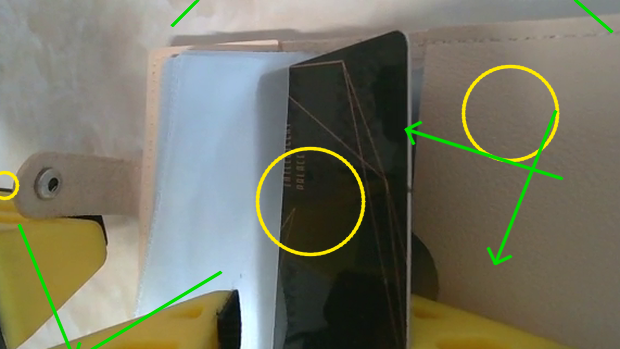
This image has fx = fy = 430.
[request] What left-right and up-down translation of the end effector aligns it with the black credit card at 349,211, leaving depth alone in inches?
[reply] Right 0.3 inches, then up 0.9 inches.
